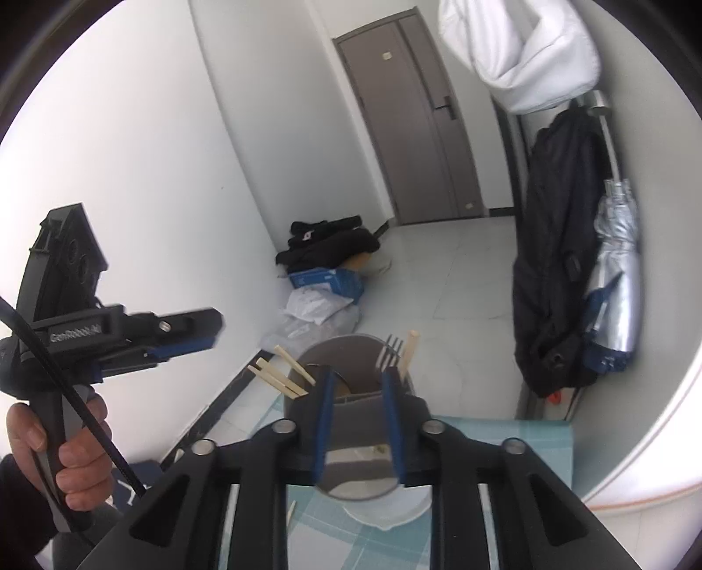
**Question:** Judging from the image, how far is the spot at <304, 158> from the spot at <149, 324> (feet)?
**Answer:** 5.6

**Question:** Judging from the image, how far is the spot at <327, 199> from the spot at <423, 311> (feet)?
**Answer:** 3.4

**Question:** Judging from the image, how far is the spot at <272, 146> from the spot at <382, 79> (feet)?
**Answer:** 4.3

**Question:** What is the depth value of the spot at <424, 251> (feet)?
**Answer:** 5.9

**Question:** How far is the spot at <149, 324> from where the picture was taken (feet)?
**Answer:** 0.4

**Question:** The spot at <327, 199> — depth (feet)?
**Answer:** 5.7

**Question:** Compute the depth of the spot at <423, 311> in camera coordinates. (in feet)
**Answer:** 4.0

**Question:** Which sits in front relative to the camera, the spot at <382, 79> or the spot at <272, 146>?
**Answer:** spot at <272, 146>

